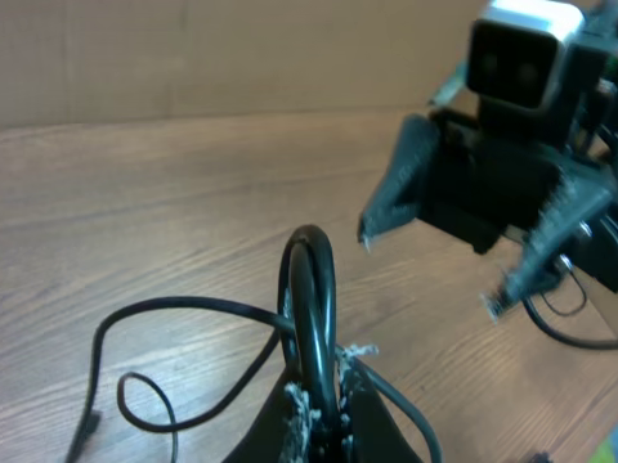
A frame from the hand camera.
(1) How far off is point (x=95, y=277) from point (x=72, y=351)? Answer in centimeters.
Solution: 9.6
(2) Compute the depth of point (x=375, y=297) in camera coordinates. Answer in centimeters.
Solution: 68.7
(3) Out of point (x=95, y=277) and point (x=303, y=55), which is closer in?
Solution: point (x=95, y=277)
